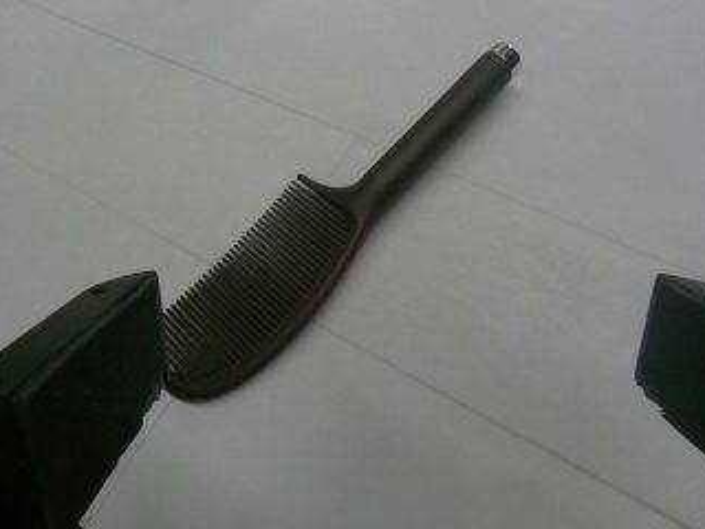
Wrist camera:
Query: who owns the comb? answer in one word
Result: unknown
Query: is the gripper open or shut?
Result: the gripper is open.
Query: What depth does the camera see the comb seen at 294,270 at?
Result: 20.6 cm
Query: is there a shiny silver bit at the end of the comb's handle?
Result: yes, there is
